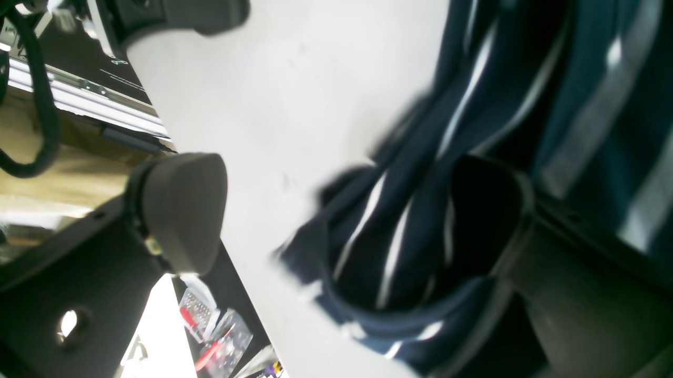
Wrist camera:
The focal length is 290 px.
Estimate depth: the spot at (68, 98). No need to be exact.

Approximately 68 cm

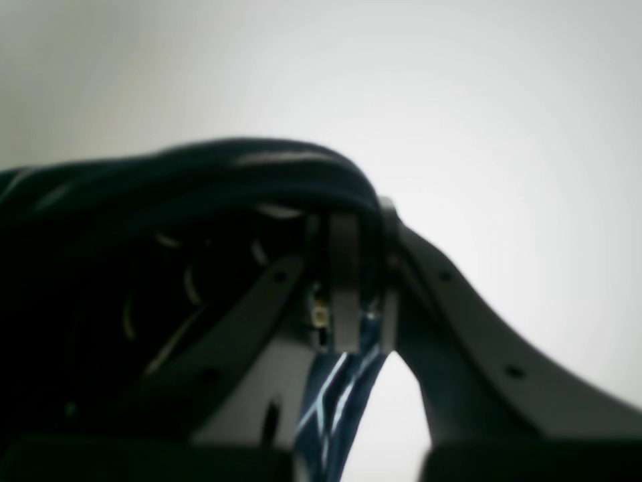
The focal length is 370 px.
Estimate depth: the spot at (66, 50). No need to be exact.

Approximately 45 cm

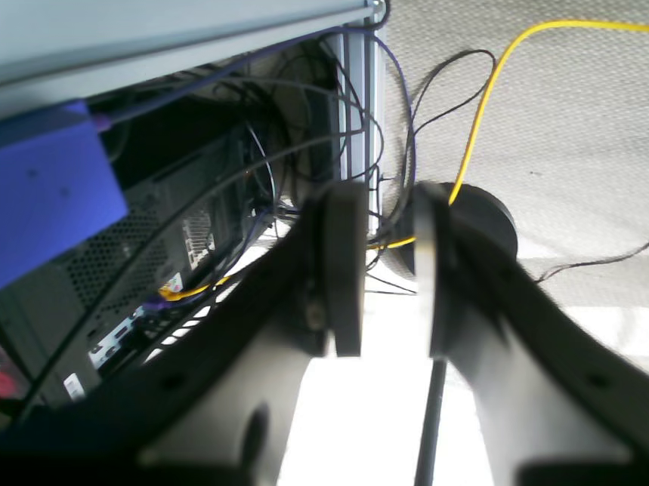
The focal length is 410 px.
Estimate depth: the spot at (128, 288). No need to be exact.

Approximately 44 cm

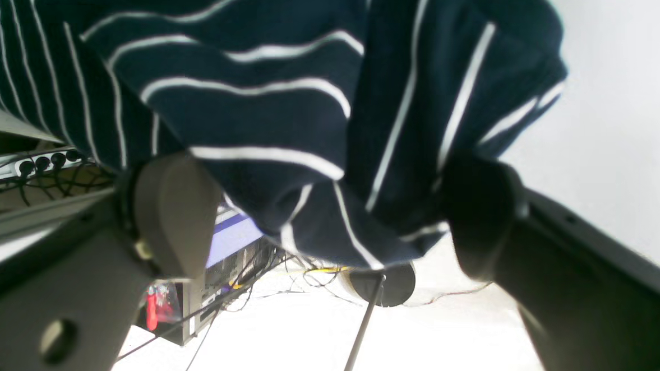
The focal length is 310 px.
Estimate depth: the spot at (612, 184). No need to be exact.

Approximately 12 cm

